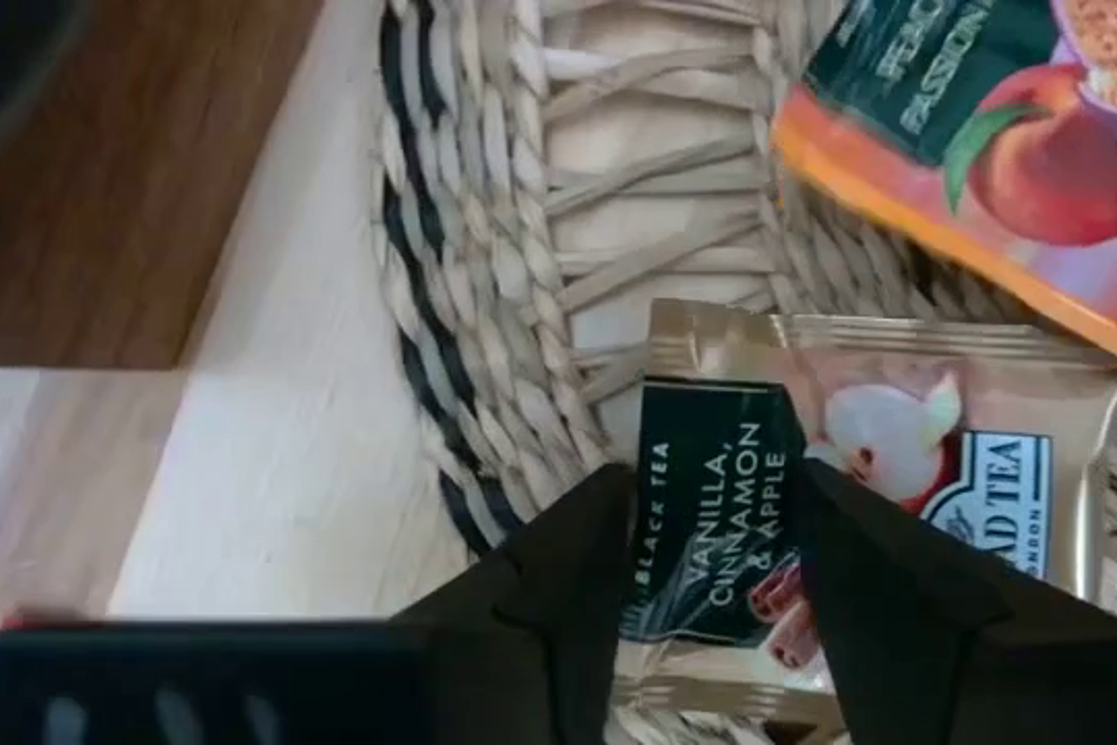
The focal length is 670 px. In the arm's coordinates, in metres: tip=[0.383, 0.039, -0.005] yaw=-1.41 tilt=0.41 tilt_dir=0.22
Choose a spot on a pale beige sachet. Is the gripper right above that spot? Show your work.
Pale beige sachet: pixel (898, 448)
Spot straight below the gripper: (718, 494)
Gap right in the picture ≈ 0.024 m
Gap up in the picture ≈ 0.008 m
Picture right, in the arm's axes = (cos(yaw), sin(yaw)) = (cos(-1.41), sin(-1.41)) = (0.160, -0.987)
Picture up, in the arm's axes = (-sin(yaw), cos(yaw)) = (0.987, 0.160)
Move = gap right × picture right + gap up × picture up = 0.024 × (0.160, -0.987) + 0.008 × (0.987, 0.160) = (0.012, -0.022) m
New position = tip + move = (0.383, 0.039) + (0.012, -0.022) = (0.395, 0.017) m
Distance to move = √(0.012² + (-0.022)²) = 0.025 m
Lined up (within 0.02 m)? 0.025 ≥ 0.02, so no
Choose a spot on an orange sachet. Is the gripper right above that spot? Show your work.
Orange sachet: pixel (1024, 143)
Spot straight below the gripper: (718, 494)
Gap right in the picture ≈ 0.042 m
Gap up in the picture ≈ 0.050 m
Picture right, in the arm's axes = (cos(yaw), sin(yaw)) = (cos(-1.41), sin(-1.41)) = (0.160, -0.987)
Picture up, in the arm's axes = (-sin(yaw), cos(yaw)) = (0.987, 0.160)
Move = gap right × picture right + gap up × picture up = 0.042 × (0.160, -0.987) + 0.050 × (0.987, 0.160) = (0.056, -0.033) m
New position = tip + move = (0.383, 0.039) + (0.056, -0.033) = (0.439, 0.006) m
Distance to move = √(0.056² + (-0.033)²) = 0.065 m
Lined up (within 0.02 m)? 0.065 ≥ 0.02, so no
